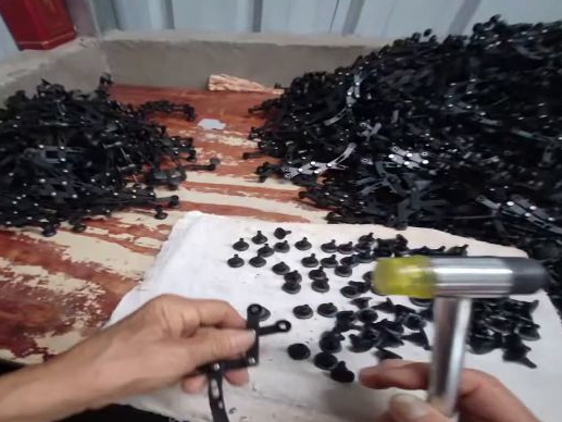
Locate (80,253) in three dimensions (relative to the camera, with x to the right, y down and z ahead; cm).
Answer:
(-21.7, 6.0, 32.8)

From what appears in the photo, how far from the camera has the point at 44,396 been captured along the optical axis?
0.124 meters

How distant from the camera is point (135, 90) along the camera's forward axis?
77.7 centimetres

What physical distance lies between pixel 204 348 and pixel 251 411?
0.097 m

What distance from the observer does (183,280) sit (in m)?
0.295

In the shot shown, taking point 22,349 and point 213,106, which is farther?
point 213,106

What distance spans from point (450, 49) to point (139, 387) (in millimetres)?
696

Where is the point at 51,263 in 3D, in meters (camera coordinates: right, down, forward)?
(-0.243, 0.073, 0.311)

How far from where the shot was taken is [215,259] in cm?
32.4

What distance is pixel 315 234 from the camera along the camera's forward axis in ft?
1.223

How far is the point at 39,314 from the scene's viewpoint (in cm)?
25.6

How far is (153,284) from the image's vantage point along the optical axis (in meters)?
0.288

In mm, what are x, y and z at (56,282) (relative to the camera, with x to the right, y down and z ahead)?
(-223, 93, 291)

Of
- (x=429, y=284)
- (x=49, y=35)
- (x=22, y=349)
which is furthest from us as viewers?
(x=49, y=35)

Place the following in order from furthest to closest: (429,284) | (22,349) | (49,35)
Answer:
(49,35), (22,349), (429,284)

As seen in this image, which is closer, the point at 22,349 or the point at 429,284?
the point at 429,284

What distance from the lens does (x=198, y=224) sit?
364mm

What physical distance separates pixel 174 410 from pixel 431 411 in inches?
6.52

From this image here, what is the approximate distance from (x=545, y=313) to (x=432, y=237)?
0.116 meters

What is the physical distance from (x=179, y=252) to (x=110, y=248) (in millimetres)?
84

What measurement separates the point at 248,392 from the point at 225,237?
190mm

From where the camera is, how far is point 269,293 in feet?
0.965
